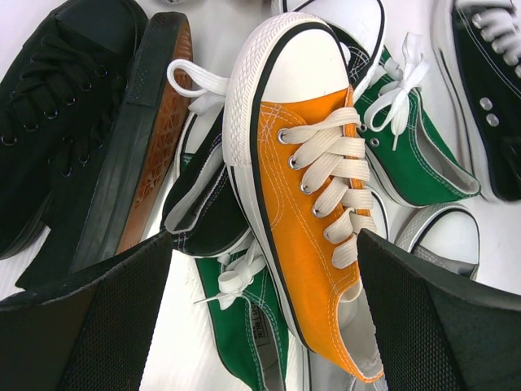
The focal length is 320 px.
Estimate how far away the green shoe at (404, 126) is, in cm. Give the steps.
Physical size ≈ 13.6 cm
Edge pixels: (379, 65), (436, 203)
Size in the image = √((436 - 379)² + (203 - 65)²) = 149 px
Distance from the camera = focal length × physical size / size in the image = 320 × 13.6 / 149 = 29.2 cm
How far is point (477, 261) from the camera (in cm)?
31.4
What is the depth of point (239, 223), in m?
0.224
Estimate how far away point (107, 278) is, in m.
0.090
